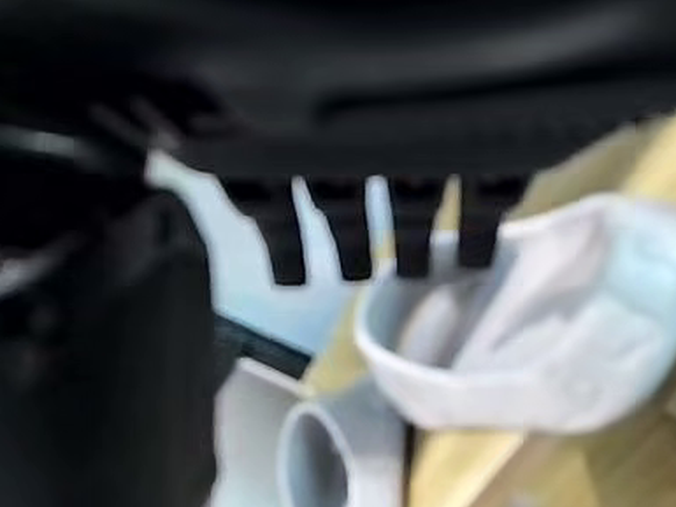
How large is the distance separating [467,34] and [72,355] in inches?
2.15

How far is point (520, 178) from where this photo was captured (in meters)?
0.089

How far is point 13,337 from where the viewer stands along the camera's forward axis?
6.1cm

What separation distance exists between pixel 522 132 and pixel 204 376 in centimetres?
5.8

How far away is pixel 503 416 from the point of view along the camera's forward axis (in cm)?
20.6

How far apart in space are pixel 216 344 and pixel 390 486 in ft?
0.759

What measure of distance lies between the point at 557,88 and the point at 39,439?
0.232 feet

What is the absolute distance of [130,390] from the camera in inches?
2.81

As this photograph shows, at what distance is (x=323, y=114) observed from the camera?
0.062 metres

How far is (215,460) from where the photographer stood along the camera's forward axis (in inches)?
3.60

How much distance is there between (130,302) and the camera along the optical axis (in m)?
0.069

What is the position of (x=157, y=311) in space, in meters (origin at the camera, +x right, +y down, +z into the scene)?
(-0.023, 0.008, 0.073)

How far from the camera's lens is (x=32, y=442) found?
6.5 cm

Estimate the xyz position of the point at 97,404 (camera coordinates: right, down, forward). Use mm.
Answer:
(-29, 18, 68)

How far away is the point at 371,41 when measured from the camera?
0.051 m

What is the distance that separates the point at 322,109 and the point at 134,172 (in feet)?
0.080

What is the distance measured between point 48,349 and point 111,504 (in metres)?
0.025

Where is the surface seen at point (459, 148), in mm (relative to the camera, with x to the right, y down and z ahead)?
(16, -14, 68)
